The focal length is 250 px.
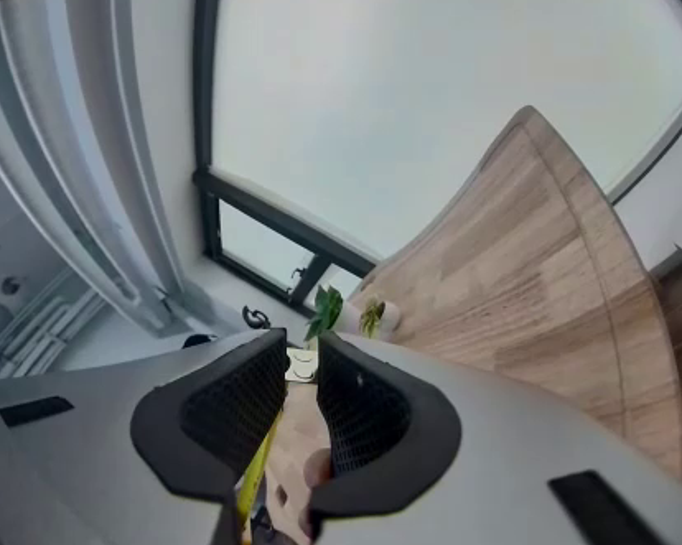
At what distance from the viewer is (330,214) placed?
1282mm

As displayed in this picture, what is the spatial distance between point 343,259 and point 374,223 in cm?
25.9

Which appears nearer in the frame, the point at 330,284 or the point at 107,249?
the point at 107,249

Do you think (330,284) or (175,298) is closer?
(330,284)

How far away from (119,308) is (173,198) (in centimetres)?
113.0

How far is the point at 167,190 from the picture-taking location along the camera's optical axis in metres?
1.05

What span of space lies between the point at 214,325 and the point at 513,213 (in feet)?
8.96

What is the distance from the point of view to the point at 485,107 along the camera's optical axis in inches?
25.33

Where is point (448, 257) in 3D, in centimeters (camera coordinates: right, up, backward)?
(20.4, 2.3, -46.7)

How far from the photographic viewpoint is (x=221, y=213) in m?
1.52

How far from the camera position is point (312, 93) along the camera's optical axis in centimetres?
76.0

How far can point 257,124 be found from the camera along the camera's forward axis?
0.93 meters

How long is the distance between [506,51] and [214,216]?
5.705 feet

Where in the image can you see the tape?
[254,476]

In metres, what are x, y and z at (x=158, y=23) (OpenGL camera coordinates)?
(-0.576, 0.782, -0.413)

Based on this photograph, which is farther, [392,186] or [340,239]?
[340,239]

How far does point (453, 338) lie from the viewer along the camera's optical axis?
352mm

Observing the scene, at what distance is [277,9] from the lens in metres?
0.52
